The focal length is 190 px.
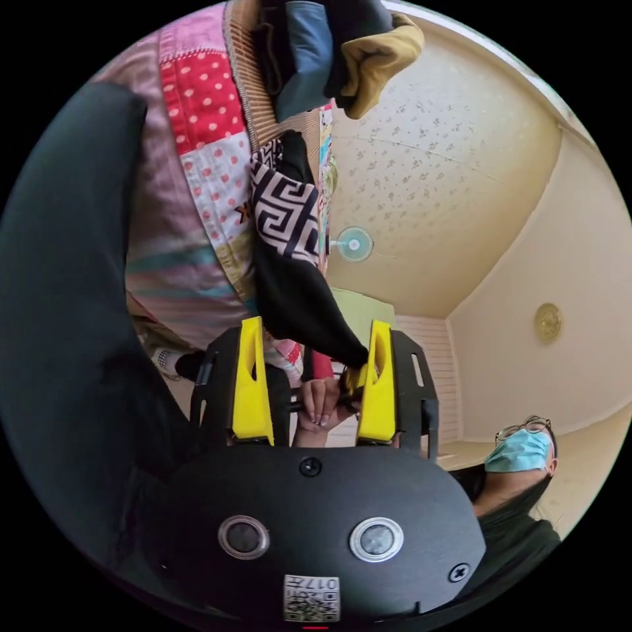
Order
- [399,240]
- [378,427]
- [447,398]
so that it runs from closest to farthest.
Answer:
1. [378,427]
2. [399,240]
3. [447,398]

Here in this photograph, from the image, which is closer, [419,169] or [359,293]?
[419,169]

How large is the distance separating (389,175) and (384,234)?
0.745m

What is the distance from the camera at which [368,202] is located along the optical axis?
1708mm

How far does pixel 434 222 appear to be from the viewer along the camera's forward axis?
175.0cm

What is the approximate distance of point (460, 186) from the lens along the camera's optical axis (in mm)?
1257

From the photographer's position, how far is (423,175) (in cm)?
130.5

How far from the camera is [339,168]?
4.605 ft

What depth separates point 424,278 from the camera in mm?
2601

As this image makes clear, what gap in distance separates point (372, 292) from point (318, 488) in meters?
3.202

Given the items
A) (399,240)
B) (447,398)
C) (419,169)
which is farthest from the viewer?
(447,398)

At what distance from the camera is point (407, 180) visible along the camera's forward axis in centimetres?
140.6

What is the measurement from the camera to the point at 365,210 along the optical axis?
5.902ft

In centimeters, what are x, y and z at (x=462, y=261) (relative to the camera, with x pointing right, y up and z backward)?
(212.4, 88.0, -216.1)

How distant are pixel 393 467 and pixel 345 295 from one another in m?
3.131

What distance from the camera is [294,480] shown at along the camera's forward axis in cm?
4.2

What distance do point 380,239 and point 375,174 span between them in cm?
83.5

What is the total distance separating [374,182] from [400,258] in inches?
44.92

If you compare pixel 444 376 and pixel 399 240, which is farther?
pixel 444 376

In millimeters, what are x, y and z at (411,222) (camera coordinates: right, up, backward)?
(1095, 1158, -1829)

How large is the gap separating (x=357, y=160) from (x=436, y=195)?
2.996 ft

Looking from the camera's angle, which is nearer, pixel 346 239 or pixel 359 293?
pixel 346 239

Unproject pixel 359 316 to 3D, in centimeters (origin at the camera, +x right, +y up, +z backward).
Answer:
(68.6, 7.7, -300.2)
